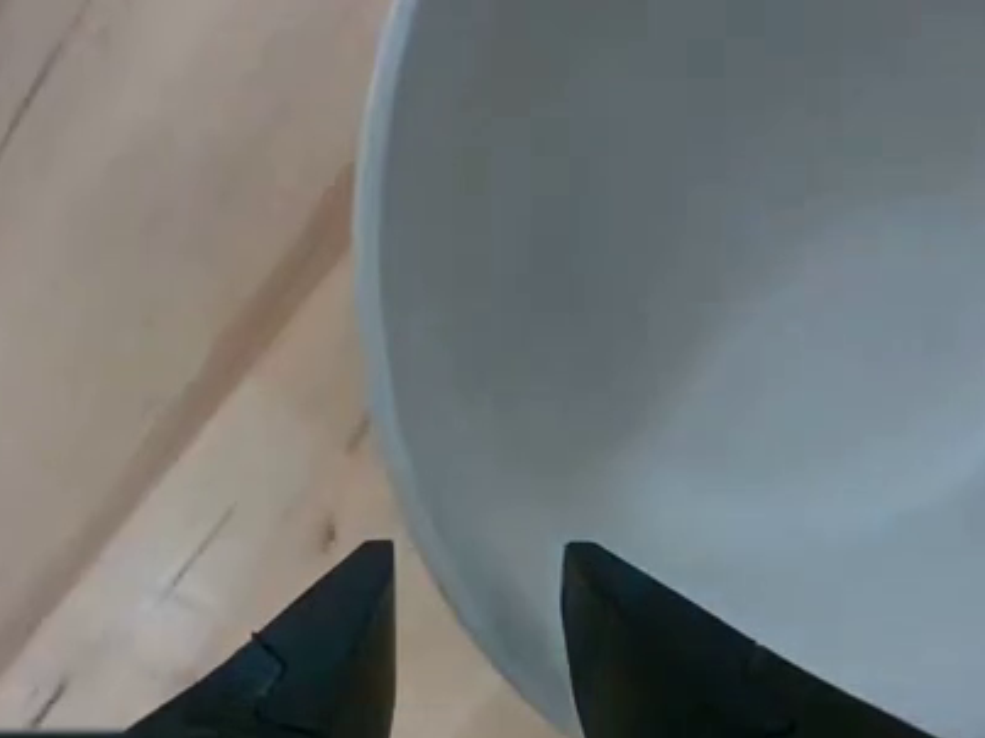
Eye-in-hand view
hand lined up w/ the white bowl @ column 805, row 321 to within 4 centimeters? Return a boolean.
false
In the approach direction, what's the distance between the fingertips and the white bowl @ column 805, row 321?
6.0 centimeters ahead.
